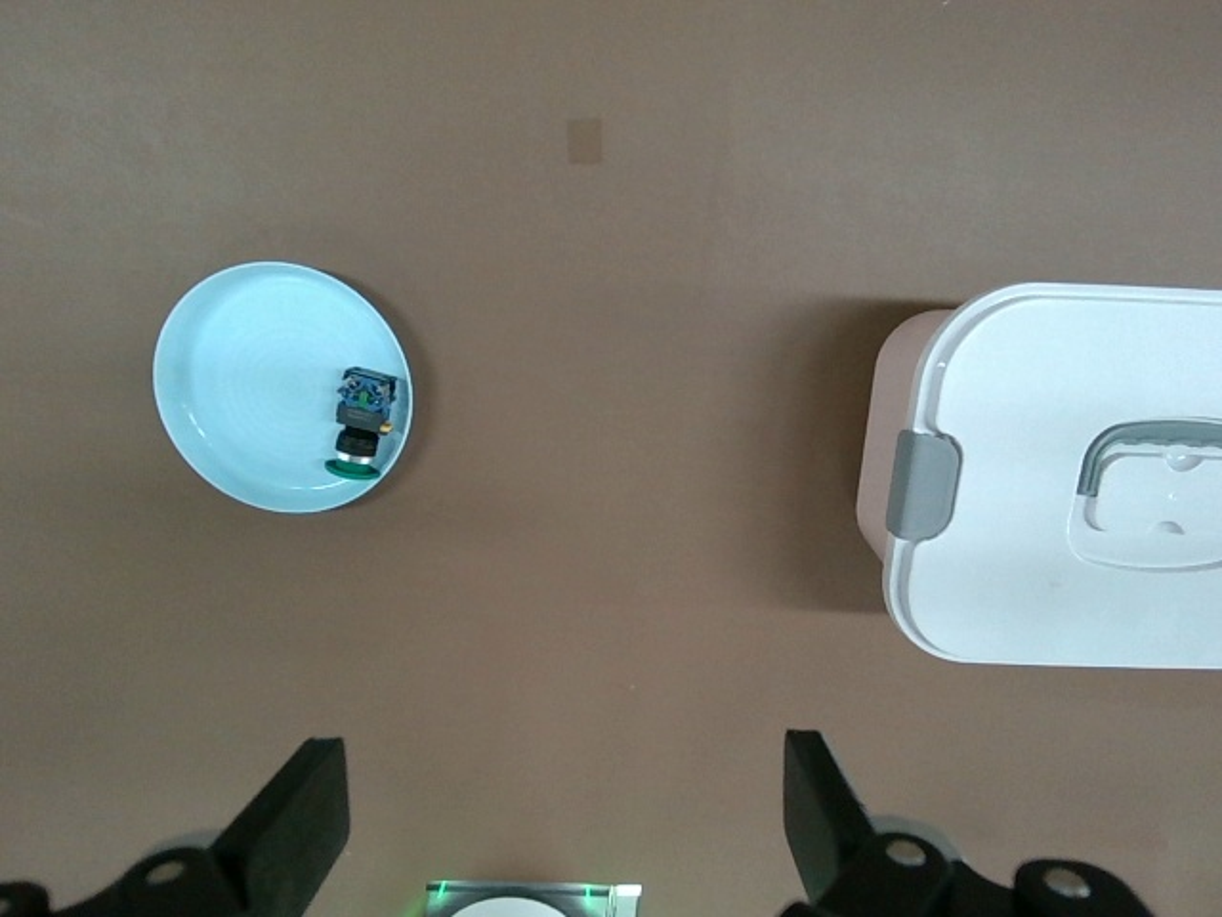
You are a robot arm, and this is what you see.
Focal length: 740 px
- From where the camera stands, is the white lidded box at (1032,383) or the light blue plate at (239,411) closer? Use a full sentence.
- For the white lidded box at (1032,383) versus the light blue plate at (239,411), closer to the camera is the white lidded box.
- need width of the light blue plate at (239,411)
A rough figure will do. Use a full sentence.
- The width across the light blue plate at (239,411) works out to 19 cm.
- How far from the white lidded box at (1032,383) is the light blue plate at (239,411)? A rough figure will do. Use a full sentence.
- The distance separating the light blue plate at (239,411) and the white lidded box at (1032,383) is roughly 54 cm.
